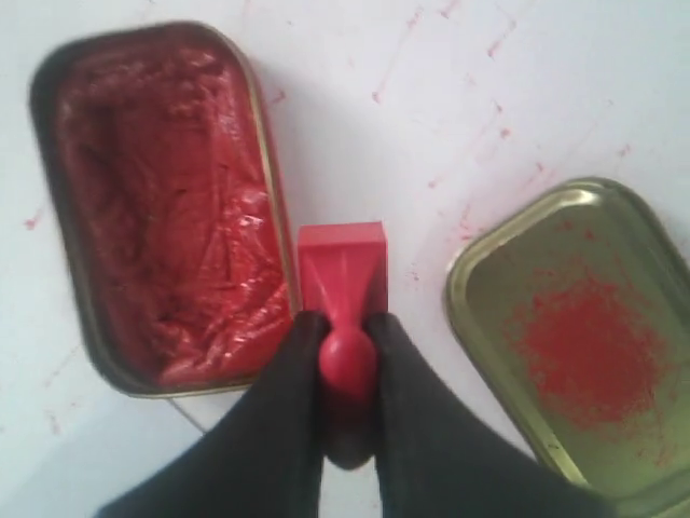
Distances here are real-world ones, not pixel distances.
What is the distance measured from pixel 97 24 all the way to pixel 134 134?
0.045 m

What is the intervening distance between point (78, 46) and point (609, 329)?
21.8cm

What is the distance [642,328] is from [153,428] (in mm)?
199

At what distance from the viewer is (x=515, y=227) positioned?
0.202 m

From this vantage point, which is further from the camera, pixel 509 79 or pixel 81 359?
pixel 81 359

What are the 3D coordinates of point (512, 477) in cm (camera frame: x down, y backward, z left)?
(2.7, -6.1, -1.9)

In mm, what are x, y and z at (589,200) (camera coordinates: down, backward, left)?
(-14, -200, -92)

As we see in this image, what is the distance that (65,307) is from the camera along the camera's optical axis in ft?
0.723

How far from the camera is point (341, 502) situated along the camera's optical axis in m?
0.222

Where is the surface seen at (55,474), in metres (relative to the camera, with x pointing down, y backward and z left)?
(0.102, -0.229, 0.123)

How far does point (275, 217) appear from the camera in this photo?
19.8cm

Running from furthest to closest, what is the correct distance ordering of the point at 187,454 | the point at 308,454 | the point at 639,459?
the point at 639,459 → the point at 308,454 → the point at 187,454

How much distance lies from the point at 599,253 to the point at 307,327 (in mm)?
138

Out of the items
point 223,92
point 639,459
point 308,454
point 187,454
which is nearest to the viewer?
point 187,454

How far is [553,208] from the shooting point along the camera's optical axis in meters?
0.201

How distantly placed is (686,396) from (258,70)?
0.206 m

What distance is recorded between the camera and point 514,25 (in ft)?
0.638

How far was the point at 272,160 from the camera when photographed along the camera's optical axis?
198 millimetres

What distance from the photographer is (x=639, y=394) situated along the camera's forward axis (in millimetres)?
208

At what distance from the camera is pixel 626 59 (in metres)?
0.194

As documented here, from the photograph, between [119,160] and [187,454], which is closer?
[187,454]

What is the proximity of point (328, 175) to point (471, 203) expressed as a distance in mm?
56

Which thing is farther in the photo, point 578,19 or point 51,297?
point 51,297
